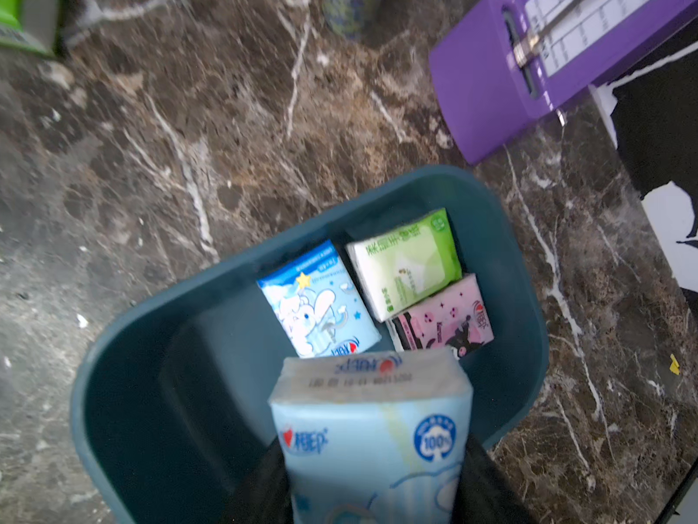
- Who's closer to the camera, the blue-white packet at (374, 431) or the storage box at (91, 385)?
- The blue-white packet.
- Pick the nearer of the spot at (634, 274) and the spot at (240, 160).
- The spot at (240, 160).
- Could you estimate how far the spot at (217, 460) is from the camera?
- 19.9 centimetres.
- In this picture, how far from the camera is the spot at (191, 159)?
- 20.5 centimetres.
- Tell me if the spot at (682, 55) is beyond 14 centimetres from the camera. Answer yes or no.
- Yes.
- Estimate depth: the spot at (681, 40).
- 22.7 centimetres.
